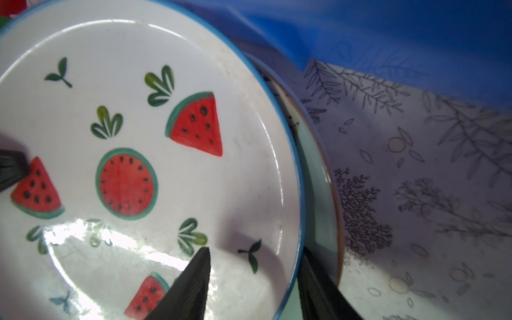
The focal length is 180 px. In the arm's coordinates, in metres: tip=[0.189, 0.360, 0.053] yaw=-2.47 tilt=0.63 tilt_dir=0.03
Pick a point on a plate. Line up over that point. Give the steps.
Plate: pixel (139, 139)
Spot straight below the gripper: (255, 253)
Offset right in the image: about -0.066 m
Offset up in the image: about 0.058 m
Image right, in the arm's axes = (cos(yaw), sin(yaw)) = (cos(-2.47), sin(-2.47)) = (-0.783, -0.622)
Image up, in the arm's axes = (-sin(yaw), cos(yaw)) = (0.622, -0.783)
Move = offset right * image right + offset up * image up = -0.066 * (-0.783, -0.622) + 0.058 * (0.622, -0.783) = (0.088, -0.004) m
Goal = tip + move = (0.189, 0.360) + (0.088, -0.004) = (0.277, 0.356) m
Length of the move = sqrt(0.088^2 + (-0.004)^2) = 0.088 m
Lined up before moving (within 0.02 m)? 0.088 >= 0.02, so no
